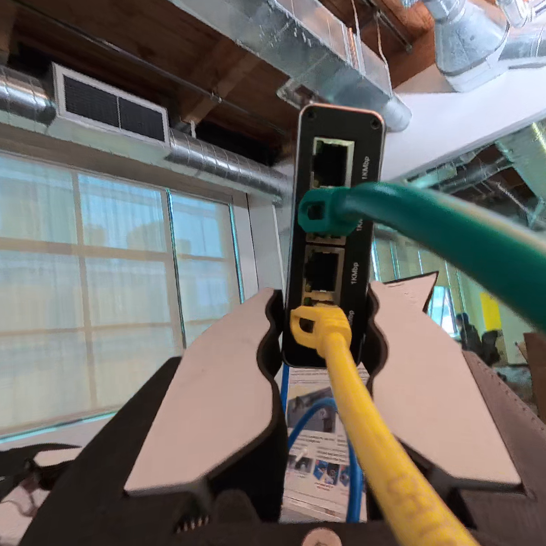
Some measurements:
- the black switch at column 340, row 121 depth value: 0.1 metres
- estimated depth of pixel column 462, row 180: 4.1 metres
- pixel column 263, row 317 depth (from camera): 0.1 metres
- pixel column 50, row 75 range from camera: 2.5 metres
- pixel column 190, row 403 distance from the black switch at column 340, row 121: 0.1 metres
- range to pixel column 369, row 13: 2.7 metres
